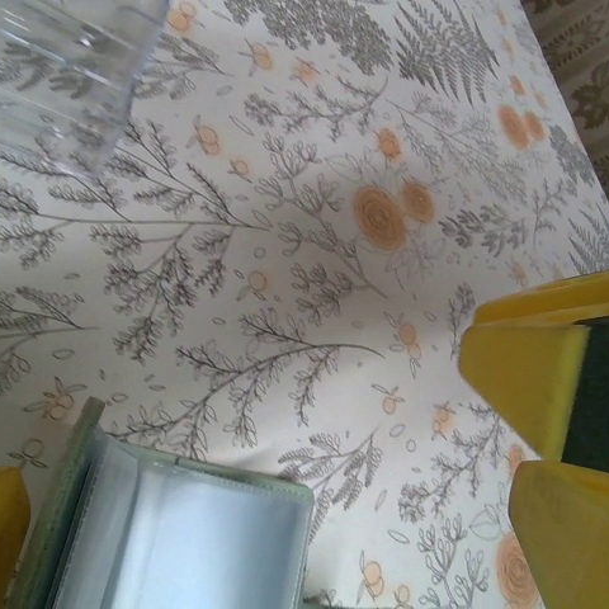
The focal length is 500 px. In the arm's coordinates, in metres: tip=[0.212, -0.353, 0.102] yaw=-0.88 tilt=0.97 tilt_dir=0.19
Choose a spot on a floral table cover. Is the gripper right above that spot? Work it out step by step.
Floral table cover: at (338, 174)
Spot straight below the gripper: (118, 489)
Offset right in the image ≈ 0.103 m
Offset up in the image ≈ 0.158 m
Image right, in the arm's axes = (cos(yaw), sin(yaw)) = (cos(-0.88), sin(-0.88)) = (0.637, -0.771)
Image up, in the arm's axes = (-sin(yaw), cos(yaw)) = (0.771, 0.637)
Move = offset right * image right + offset up * image up = 0.103 * (0.637, -0.771) + 0.158 * (0.771, 0.637) = (0.187, 0.021) m
Target = tip + move = (0.212, -0.353) + (0.187, 0.021) = (0.399, -0.332) m
Distance to move = sqrt(0.187^2 + 0.021^2) = 0.188 m
Lined up (within 0.02 m)? 0.188 >= 0.02, so no
